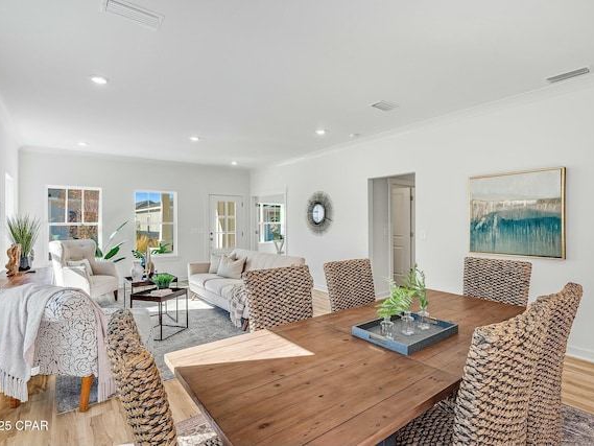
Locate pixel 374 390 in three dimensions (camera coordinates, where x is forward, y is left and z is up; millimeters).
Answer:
(1131, -259, -559)

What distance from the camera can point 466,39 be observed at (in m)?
2.34

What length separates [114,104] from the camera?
3.67m

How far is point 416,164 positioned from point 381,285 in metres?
2.13

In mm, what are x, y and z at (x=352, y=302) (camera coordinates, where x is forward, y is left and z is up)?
(2506, -411, -587)

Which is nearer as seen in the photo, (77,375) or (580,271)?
(77,375)

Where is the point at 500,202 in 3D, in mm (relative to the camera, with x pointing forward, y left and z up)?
(3581, -2181, 223)

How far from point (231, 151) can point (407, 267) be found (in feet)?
13.0

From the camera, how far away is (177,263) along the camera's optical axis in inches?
286

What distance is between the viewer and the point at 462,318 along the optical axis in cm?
192

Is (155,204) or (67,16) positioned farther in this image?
(155,204)

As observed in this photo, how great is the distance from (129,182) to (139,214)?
66 centimetres

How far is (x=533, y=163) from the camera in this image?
337cm

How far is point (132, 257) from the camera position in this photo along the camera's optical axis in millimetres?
6715

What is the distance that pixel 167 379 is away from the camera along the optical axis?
2.83 metres

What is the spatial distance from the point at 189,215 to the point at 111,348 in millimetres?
6812

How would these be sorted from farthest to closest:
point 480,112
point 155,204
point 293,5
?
1. point 155,204
2. point 480,112
3. point 293,5

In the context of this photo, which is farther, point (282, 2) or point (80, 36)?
point (80, 36)

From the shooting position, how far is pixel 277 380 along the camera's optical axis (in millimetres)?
1209

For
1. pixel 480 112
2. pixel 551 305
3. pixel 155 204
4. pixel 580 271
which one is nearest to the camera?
pixel 551 305

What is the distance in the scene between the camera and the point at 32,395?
2.57 m

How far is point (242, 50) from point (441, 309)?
2278 mm

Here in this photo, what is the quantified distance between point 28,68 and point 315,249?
4634 millimetres
